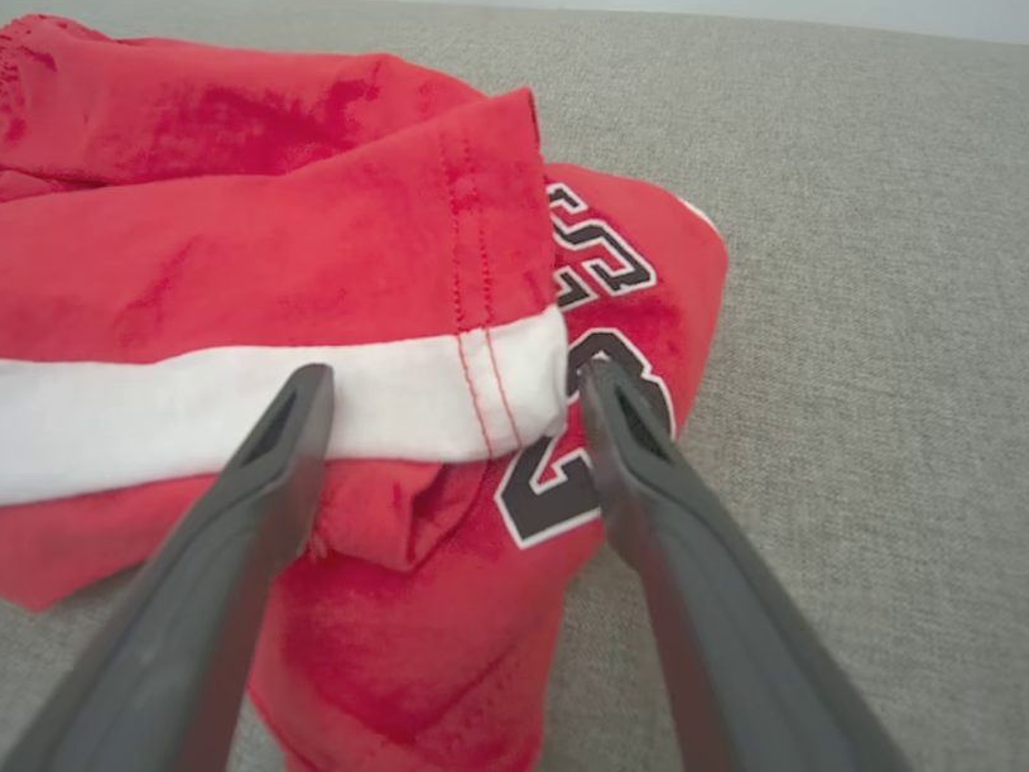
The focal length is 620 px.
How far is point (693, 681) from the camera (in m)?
0.066
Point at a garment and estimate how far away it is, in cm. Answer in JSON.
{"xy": [19, 289], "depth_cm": 12.8}
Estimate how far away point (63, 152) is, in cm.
18.0
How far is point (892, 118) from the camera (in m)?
0.217
